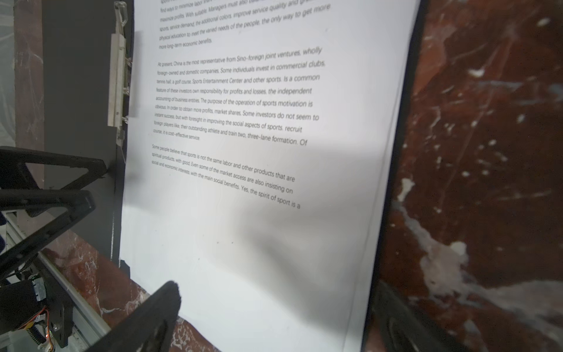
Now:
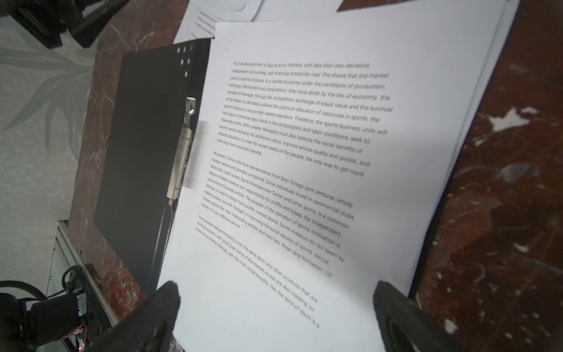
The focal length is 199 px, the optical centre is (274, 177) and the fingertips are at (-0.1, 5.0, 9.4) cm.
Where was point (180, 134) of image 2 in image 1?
[110, 44]
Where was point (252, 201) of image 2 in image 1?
[209, 101]
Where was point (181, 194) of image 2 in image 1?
[128, 126]
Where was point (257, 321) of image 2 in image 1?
[227, 235]
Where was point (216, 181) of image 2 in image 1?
[166, 96]
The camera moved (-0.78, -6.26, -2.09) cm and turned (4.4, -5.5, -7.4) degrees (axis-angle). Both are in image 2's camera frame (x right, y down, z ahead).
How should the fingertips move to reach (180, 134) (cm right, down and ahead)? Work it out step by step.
Match in image 1: (110, 44)
Lens distortion: small
With the camera's turn undone = (110, 44) rotated by (-4.4, 5.5, 7.4) degrees = (161, 56)
Parallax in y = 56 - 134 = -78 px
Pixels from centre = 56 - 177 = -121 px
Depth = (focal length * move down - pixels from centre * move ahead) / parallax = (199 * (-6.26) - (-121) * (-2.09)) / (-78) = (-1245.74 - 252.89) / (-78) = -1498.63 / (-78) = 19.2 cm
Right of the camera ≈ -9.1 cm
Down from the camera ≈ -4.0 cm
Offset = (right, down, depth) - fingertips = (-9.1, -4.0, 19.2) - (-0.1, 5.0, 9.4) = (-9.0, -9.0, 9.8) cm
Between the fingers? no
